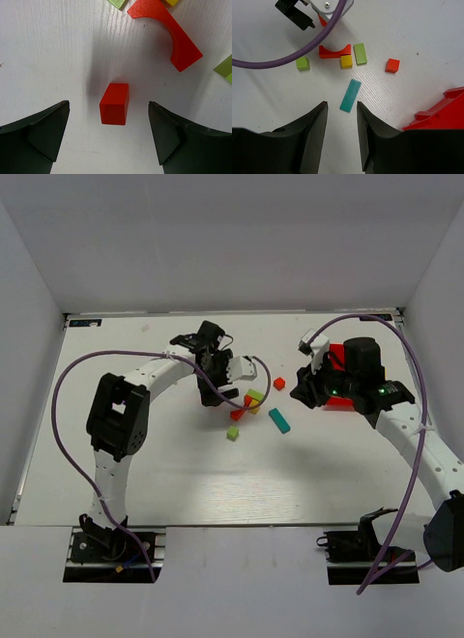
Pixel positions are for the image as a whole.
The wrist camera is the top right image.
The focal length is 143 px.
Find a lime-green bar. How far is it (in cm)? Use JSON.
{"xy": [359, 53], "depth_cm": 34.2}
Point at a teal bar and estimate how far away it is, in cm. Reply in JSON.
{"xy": [350, 94], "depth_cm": 33.2}
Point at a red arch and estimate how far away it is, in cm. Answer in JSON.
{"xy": [334, 53], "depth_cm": 33.2}
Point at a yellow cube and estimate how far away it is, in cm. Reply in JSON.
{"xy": [346, 61], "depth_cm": 32.8}
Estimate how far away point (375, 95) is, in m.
0.34
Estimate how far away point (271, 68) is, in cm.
35.5
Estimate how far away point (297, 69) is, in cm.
35.3
